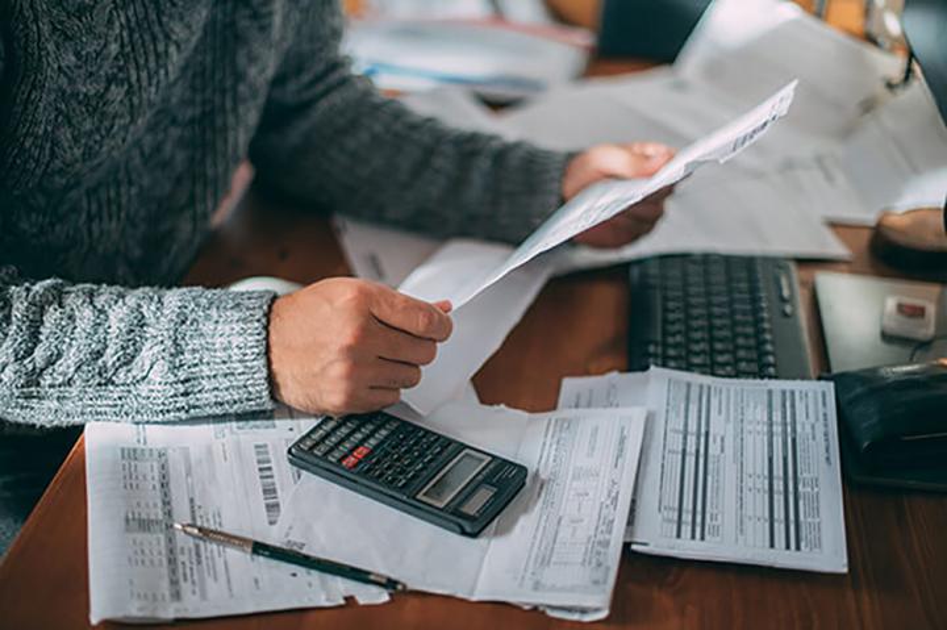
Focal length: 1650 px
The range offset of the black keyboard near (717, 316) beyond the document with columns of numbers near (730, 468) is 16.3 centimetres.
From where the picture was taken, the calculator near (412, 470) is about 104.4 centimetres away.
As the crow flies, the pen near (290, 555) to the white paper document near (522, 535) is 14.2 centimetres.
